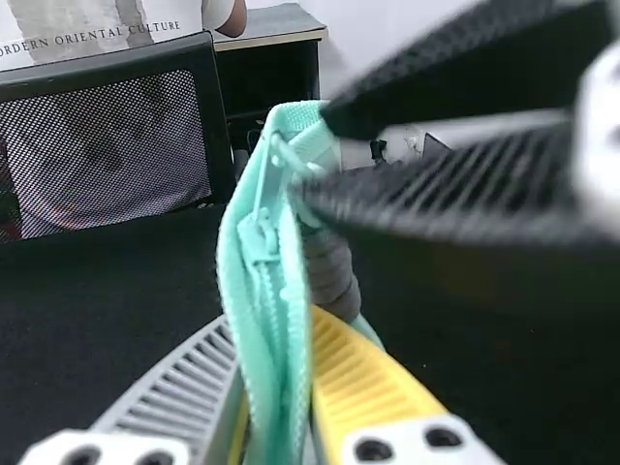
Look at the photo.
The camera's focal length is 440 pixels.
I'm checking: the spot at pixel (x=240, y=237) further than 20 cm from the camera? Return a boolean.
False
Is the separation between the spot at pixel (x=198, y=251) and the camera under 65 cm? Return a boolean.
True
Give me the depth of the spot at pixel (x=463, y=118). Use centimetres. Number only.
10.0
Estimate how far from the lens the spot at pixel (x=339, y=391) is. Use centimetres. Number only.
8.8
How far is the spot at pixel (x=482, y=161) from where the picture was taken? Use centimetres. Number only.
6.4
